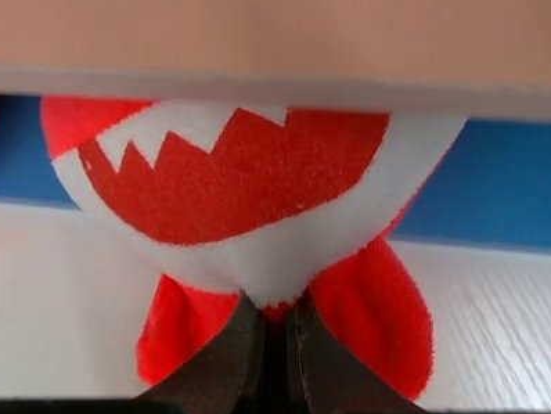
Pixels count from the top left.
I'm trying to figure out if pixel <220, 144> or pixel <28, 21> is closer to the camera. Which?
pixel <28, 21>
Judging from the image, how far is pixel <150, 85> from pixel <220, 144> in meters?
0.027 m
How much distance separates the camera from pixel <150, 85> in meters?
0.097 m
